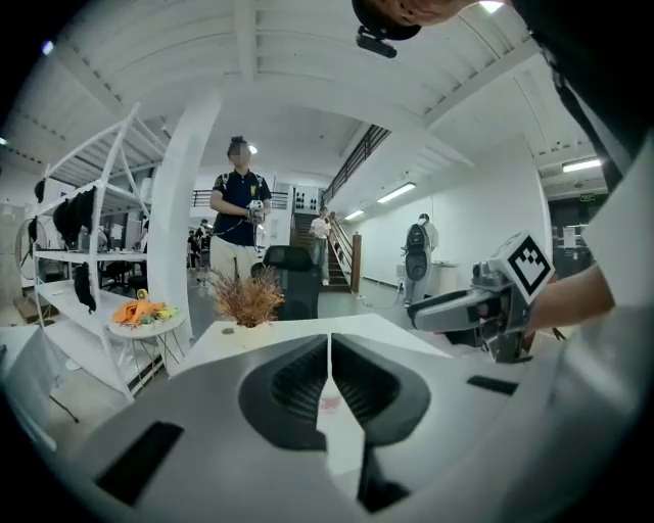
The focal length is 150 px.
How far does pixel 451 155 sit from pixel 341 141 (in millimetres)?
4349

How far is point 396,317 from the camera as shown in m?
1.891

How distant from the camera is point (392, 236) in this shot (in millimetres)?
3678

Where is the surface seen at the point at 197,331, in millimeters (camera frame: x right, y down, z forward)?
(-1238, 673, 1138)

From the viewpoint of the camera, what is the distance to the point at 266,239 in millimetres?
5523

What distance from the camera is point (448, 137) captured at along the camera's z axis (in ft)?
4.446

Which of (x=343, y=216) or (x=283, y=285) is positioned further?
(x=343, y=216)

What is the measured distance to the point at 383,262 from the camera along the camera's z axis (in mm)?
4000

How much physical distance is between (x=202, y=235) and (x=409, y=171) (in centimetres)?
453.4

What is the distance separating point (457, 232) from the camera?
82.29 inches

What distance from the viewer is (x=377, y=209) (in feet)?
14.044

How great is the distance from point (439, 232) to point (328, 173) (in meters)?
5.411

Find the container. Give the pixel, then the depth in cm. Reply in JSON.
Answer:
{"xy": [330, 403], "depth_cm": 22.7}

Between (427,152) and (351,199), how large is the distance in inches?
99.79

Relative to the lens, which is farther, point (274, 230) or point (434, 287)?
point (274, 230)

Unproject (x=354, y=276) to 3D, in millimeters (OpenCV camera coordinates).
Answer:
(542, 306, 3085)

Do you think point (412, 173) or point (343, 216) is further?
point (343, 216)

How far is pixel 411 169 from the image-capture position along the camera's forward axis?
2.411 meters
